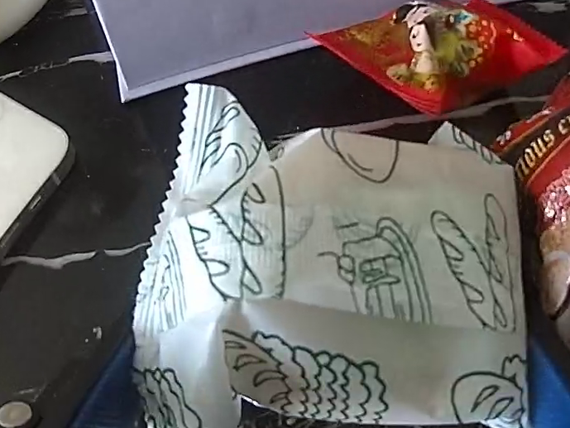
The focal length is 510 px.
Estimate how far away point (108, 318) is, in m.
0.13
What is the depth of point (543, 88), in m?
0.18
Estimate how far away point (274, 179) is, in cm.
9.6
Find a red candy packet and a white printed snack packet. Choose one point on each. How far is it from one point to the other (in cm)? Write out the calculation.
Red candy packet: at (443, 54), depth ≈ 15.5 cm
White printed snack packet: at (338, 274), depth ≈ 8.6 cm
Offset in the image plane ≈ 6.4 cm
Depth offset = 15.5 − 8.6 = 6.9 cm
Distance = √(offset in the image plane² + depth offset²) = √(6.4² + 6.9²) = 9.4 cm
